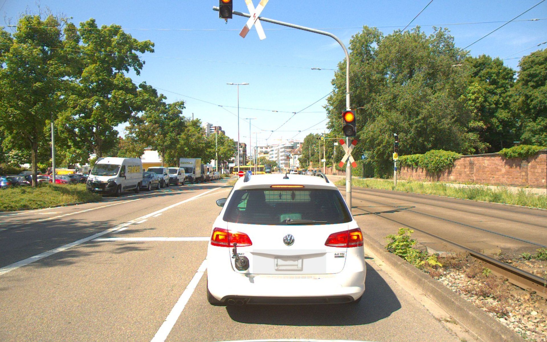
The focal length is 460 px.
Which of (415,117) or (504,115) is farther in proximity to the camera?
(504,115)

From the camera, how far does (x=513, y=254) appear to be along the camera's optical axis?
26.0 feet

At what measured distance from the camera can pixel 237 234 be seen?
201 inches

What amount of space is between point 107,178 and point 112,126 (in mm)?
5205

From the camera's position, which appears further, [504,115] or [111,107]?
[504,115]

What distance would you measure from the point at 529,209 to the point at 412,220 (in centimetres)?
518

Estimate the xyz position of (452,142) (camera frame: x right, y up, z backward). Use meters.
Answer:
(21.20, 3.02, -55.72)

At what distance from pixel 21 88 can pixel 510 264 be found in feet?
79.0

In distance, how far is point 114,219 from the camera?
14398 millimetres

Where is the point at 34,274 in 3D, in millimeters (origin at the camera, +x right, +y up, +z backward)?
(-3555, -1476, -6729)

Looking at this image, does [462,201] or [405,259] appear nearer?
[405,259]

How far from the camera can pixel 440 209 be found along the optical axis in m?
15.4

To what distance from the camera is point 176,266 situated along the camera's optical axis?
7279mm

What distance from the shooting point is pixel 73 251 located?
337 inches

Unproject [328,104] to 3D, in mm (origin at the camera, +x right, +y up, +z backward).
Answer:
(6646, 8047, -60630)

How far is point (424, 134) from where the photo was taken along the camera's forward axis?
2029 inches

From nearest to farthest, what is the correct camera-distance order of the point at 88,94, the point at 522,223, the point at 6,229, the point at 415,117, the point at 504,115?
the point at 522,223
the point at 6,229
the point at 88,94
the point at 415,117
the point at 504,115

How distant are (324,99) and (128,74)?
1168 inches

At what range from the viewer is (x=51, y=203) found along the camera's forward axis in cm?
2192

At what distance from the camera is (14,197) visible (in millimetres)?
21206

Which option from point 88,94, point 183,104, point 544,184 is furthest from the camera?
point 183,104

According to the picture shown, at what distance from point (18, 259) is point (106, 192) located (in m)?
22.5

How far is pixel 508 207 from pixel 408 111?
123 feet
